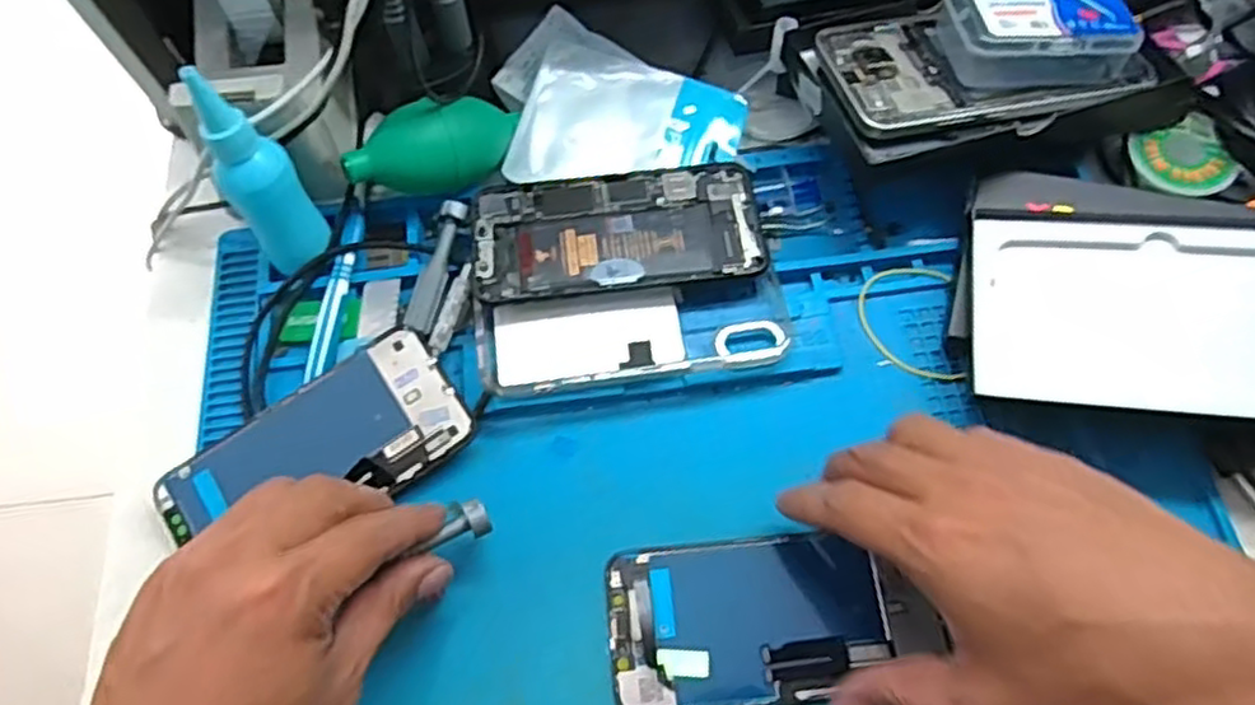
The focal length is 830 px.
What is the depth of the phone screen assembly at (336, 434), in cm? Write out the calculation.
Edge pixels: (177, 544), (444, 375)
True size ~ 15.1 cm
Size in the image = sqrt((444 - 177)**2 + (544 - 375)**2) = 316 px
Distance = focal length * true size / size in the image = 830 * 15.1 / 316 = 39.7 cm
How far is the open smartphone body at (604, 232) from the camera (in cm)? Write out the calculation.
Edge pixels: (473, 249), (758, 217)
True size ~ 14.8 cm
Size in the image = sqrt((758 - 473)**2 + (249 - 217)**2) = 287 px
Distance = focal length * true size / size in the image = 830 * 14.8 / 287 = 42.8 cm
